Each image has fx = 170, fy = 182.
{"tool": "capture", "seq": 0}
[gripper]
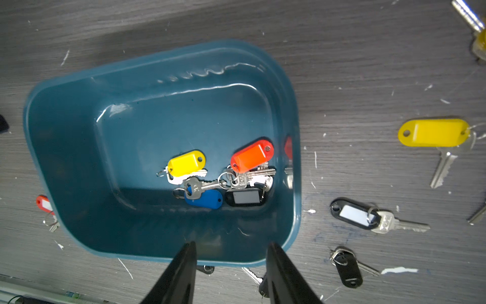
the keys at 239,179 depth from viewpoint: 19.0 centimeters
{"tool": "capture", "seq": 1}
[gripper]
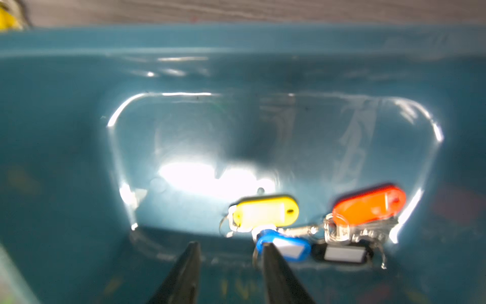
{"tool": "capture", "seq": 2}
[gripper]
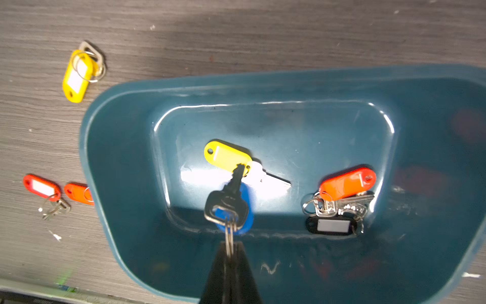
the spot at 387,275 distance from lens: 14.1 centimeters
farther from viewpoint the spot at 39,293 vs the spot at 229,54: The spot at 39,293
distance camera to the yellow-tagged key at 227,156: 15.8 centimeters
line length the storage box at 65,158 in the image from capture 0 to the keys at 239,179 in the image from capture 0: 17.9 centimeters
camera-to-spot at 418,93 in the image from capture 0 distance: 14.4 centimeters
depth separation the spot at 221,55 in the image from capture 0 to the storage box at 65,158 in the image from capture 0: 6.1 centimeters
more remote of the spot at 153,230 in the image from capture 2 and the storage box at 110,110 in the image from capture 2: The spot at 153,230 in the image from capture 2
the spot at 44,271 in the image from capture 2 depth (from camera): 27.7 centimeters
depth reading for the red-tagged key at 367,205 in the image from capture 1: 12.4 centimeters
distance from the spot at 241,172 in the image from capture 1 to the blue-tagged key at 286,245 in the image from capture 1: 7.1 centimeters
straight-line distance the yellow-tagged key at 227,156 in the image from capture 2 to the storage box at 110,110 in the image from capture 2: 9.2 centimeters
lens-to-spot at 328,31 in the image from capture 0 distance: 14.7 centimeters
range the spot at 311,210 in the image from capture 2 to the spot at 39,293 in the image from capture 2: 46.2 centimeters
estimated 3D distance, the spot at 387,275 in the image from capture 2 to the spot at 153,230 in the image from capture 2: 21.1 centimeters
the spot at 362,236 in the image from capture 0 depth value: 18.5 centimeters
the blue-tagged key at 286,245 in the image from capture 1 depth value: 14.0 centimeters
